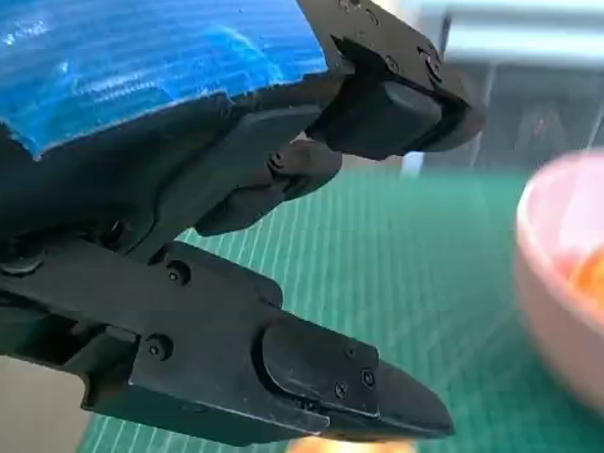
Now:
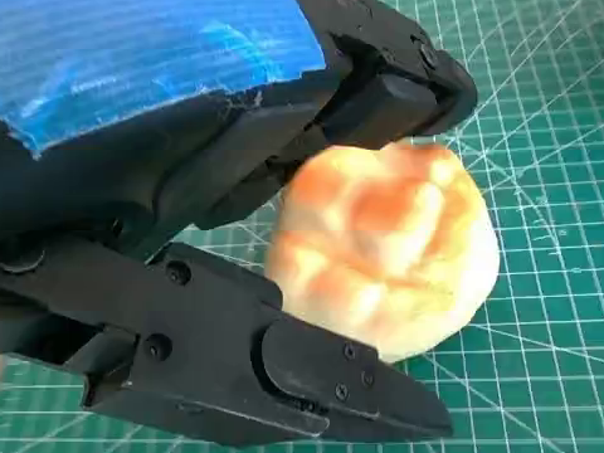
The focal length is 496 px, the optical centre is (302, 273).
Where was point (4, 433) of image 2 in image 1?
out of view
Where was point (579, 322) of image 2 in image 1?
out of view
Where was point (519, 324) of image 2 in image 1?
out of view
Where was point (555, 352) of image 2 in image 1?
out of view
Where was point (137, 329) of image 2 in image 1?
on the gripper
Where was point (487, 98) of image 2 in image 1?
hidden
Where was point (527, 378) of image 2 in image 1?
out of view
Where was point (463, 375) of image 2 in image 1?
out of view
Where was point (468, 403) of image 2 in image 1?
out of view
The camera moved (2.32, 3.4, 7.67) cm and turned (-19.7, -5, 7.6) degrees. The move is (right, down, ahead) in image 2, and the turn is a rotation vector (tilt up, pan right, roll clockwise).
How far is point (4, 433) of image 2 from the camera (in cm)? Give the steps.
Match in image 1: out of view, so can't triangulate
Estimated depth ≈ 17.7 cm
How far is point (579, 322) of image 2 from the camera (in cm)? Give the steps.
Match in image 1: out of view, so can't triangulate
Estimated depth ≈ 16.4 cm
